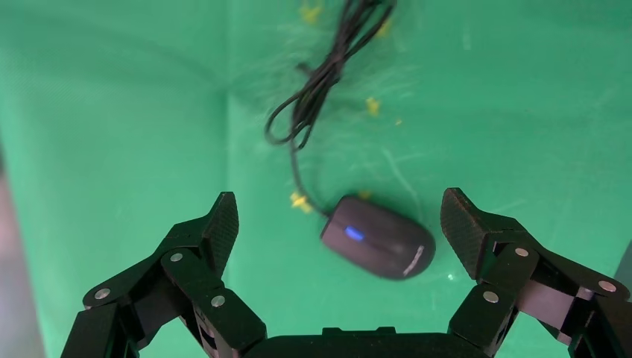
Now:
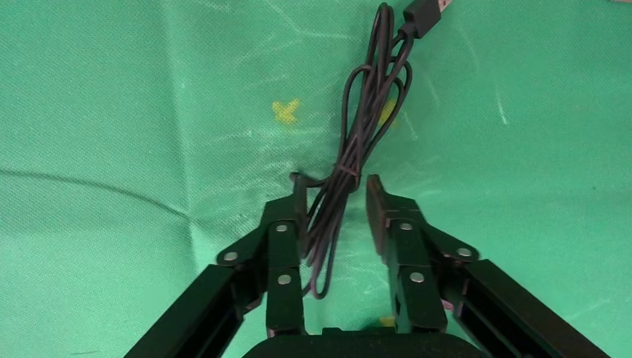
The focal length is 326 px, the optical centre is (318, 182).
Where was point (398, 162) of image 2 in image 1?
[386, 67]
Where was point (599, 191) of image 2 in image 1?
[530, 113]
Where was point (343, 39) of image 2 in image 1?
out of view
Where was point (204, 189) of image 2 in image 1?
[242, 67]
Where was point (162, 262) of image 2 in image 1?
[204, 121]
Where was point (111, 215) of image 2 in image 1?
[171, 77]
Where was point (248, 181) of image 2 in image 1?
[276, 65]
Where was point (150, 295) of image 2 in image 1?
[192, 147]
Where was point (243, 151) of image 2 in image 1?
[275, 40]
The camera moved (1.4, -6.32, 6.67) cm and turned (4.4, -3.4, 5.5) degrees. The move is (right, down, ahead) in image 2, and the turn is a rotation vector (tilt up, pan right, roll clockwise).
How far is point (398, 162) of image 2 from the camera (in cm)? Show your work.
Match in image 1: (386, 67)
Lens distortion: small
Without the rotation = (386, 67) rotated by (-4.4, 3.4, -5.5) degrees = (394, 86)
Disparity in y = 86 − 162 = -76 px
Pixels from centre = 86 − 182 = -96 px
Depth = (focal length × move down − pixels from centre × move ahead) ÷ disparity = (326 × (-6.32) − (-96) × 6.67) ÷ (-76) = (-2060.32 − (-640.32)) ÷ (-76) = -1420 ÷ (-76) = 18.7 cm
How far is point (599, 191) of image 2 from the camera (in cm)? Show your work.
Match in image 1: (530, 113)
Lens distortion: small
Without the rotation = (530, 113) rotated by (-4.4, 3.4, -5.5) degrees = (548, 115)
Disparity in y = 115 − 191 = -76 px
Pixels from centre = 115 − 182 = -67 px
Depth = (focal length × move down − pixels from centre × move ahead) ÷ disparity = (326 × (-6.32) − (-67) × 6.67) ÷ (-76) = (-2060.32 − (-446.89)) ÷ (-76) = -1613.43 ÷ (-76) = 21.2 cm
